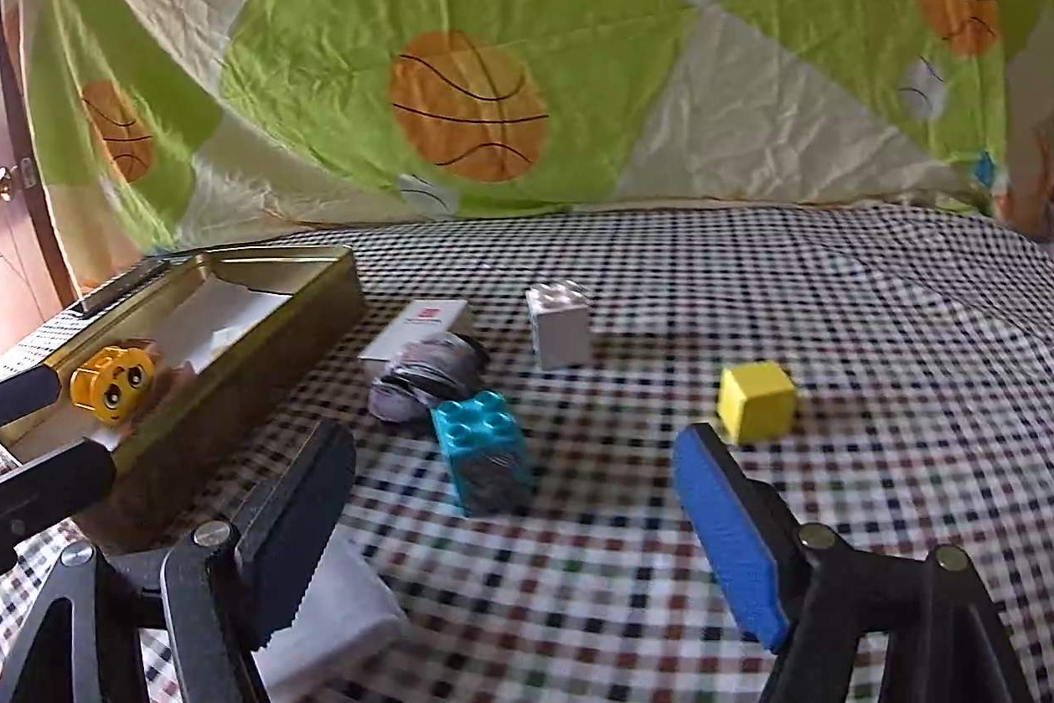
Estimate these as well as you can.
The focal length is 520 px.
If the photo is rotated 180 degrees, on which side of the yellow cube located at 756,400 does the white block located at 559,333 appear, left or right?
right

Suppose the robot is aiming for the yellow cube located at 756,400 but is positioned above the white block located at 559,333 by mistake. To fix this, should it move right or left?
right

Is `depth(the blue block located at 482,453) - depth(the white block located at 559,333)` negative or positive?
negative

